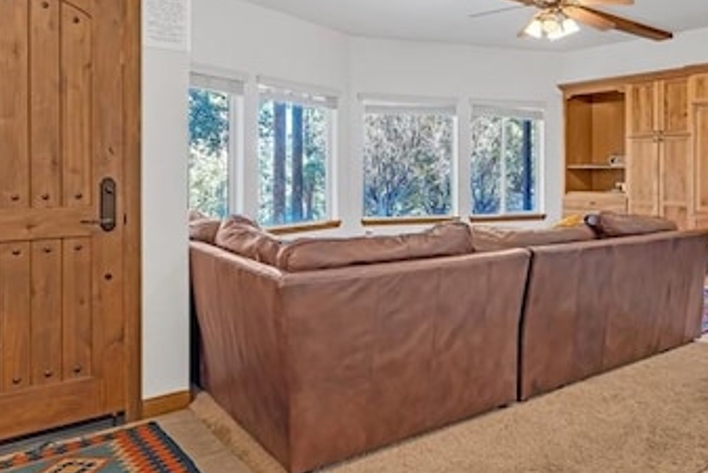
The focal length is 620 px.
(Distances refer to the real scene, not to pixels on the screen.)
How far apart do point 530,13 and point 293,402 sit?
4.62 meters

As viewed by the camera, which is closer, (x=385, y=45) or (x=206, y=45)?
(x=206, y=45)

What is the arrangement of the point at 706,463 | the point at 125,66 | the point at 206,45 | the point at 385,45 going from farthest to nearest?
the point at 385,45
the point at 206,45
the point at 125,66
the point at 706,463

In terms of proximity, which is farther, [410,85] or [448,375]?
[410,85]

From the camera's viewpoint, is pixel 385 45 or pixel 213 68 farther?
pixel 385 45

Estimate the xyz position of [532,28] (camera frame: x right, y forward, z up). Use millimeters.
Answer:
(1326, 4315, 1546)

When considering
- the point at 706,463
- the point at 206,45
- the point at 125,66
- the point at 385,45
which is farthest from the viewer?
the point at 385,45

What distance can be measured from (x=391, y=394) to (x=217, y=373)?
35.1 inches

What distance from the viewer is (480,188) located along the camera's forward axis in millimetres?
7255

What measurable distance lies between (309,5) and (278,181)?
166cm

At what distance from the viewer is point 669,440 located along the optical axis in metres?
2.45

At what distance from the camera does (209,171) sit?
5.43m

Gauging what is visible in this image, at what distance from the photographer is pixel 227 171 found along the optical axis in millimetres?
5556

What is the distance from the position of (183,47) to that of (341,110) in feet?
11.9

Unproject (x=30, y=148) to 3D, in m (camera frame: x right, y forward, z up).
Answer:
(-1.27, 2.69, 0.37)

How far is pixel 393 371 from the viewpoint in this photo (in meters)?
2.49

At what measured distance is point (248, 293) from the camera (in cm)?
249

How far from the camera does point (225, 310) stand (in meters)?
2.75

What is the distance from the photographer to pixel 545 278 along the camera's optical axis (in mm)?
2871

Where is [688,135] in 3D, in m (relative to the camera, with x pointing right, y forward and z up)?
(3.29, 5.61, 0.98)

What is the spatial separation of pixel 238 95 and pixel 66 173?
289cm

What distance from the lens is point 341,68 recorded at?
21.1 feet

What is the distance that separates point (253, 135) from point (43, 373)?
3.14 metres
